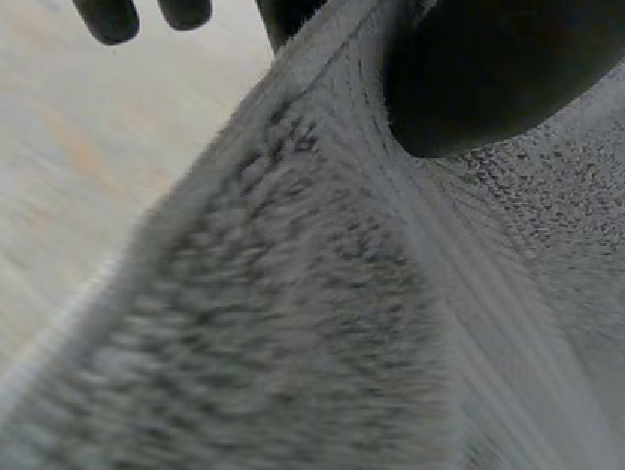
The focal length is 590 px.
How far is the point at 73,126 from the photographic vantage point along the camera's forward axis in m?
0.59

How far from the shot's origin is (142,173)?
58.1 centimetres

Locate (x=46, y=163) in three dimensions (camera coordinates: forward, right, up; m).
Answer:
(0.592, -0.260, 0.071)

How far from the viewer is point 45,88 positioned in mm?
600

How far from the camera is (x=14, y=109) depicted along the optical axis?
0.60 m

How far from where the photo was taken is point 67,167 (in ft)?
1.93

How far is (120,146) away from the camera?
586 mm

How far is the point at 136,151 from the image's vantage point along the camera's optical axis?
583 mm

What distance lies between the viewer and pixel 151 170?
580mm

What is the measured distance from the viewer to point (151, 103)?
58.7 cm
